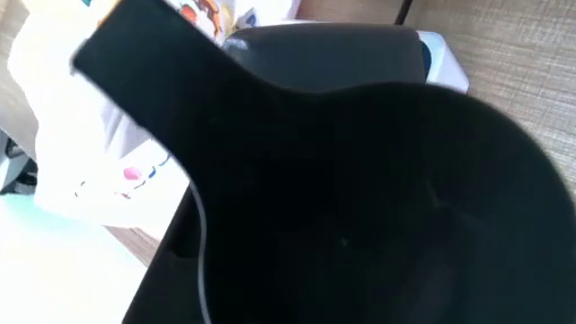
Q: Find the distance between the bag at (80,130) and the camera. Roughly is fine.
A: It's 33 centimetres away.
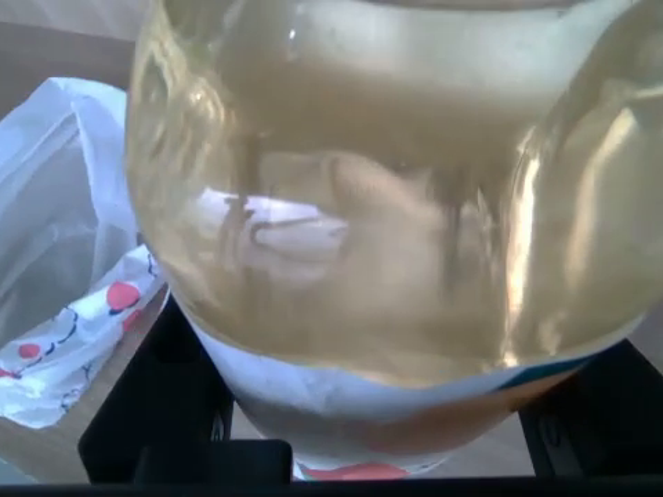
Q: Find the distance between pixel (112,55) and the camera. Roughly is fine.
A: It's 62 centimetres away.
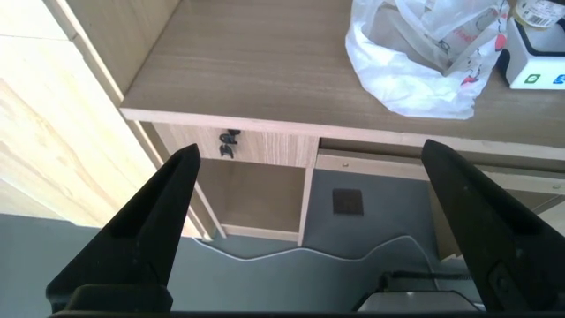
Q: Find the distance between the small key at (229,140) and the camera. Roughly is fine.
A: It's 49 centimetres away.
